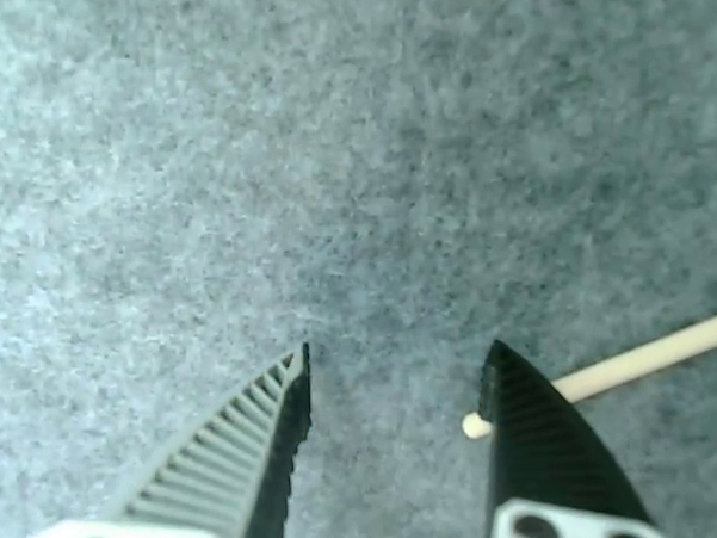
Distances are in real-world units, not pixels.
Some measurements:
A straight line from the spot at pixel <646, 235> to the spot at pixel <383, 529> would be 4 inches long.
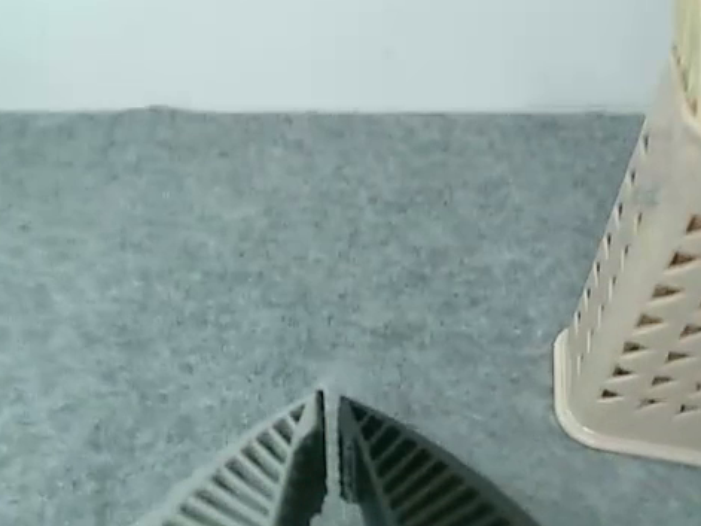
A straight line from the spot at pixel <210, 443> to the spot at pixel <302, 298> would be 4 inches long.
